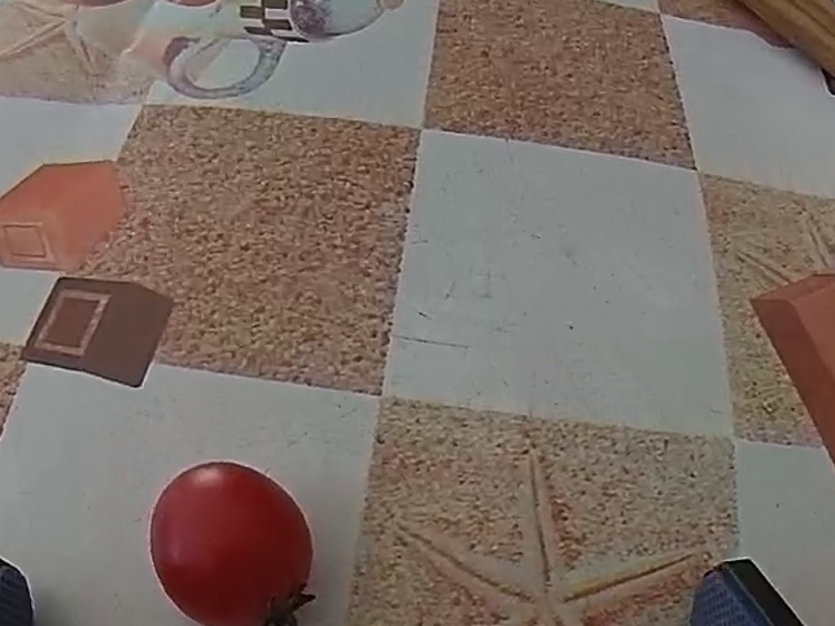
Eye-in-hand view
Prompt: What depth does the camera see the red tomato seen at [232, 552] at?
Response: Estimated at 100 mm.

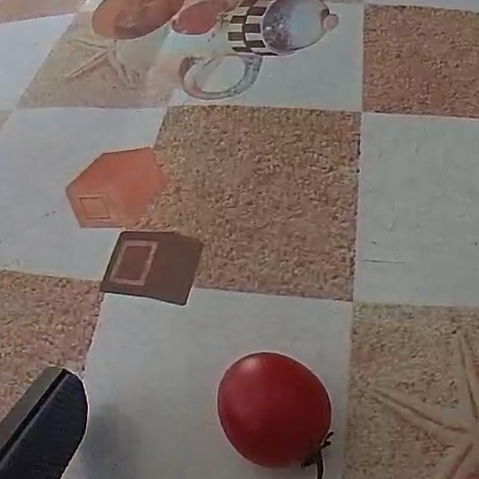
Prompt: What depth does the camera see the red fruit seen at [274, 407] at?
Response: Estimated at 97 mm.

